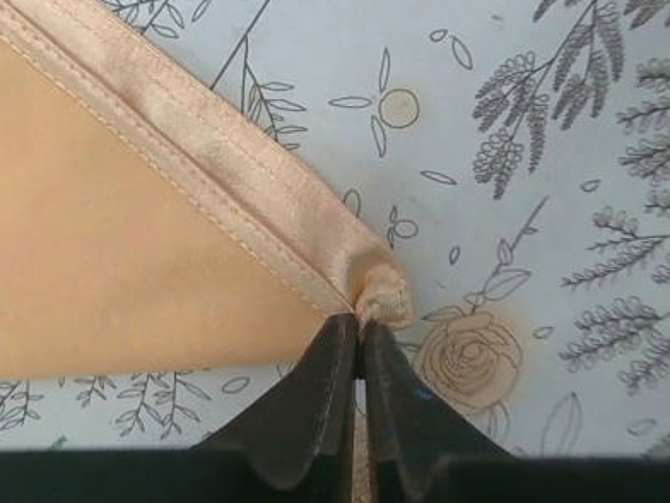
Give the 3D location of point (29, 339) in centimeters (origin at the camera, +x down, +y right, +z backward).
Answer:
(2.2, -7.6, -16.9)

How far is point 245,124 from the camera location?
0.507 feet

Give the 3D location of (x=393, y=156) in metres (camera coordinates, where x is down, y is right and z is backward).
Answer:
(-0.022, 0.014, -0.158)

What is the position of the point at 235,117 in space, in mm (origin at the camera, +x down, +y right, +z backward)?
(-31, -23, -154)

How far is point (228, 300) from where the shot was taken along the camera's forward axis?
163 mm

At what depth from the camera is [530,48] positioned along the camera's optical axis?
0.151 meters

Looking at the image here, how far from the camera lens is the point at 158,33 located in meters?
0.156

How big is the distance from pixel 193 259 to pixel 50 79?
0.053 metres

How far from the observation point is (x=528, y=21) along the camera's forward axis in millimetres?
150

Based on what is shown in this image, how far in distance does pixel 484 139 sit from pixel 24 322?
0.120 metres

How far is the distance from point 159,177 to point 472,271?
0.255 ft

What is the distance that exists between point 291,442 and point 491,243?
0.094 metres

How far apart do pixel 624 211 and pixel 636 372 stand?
0.041 metres

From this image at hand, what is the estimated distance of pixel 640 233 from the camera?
0.518 feet

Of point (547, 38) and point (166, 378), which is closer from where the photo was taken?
point (547, 38)

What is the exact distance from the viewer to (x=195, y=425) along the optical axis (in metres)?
0.176

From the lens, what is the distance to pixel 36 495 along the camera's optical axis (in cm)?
3.3

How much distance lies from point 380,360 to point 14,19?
113 mm

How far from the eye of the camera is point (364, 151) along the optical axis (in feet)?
0.519
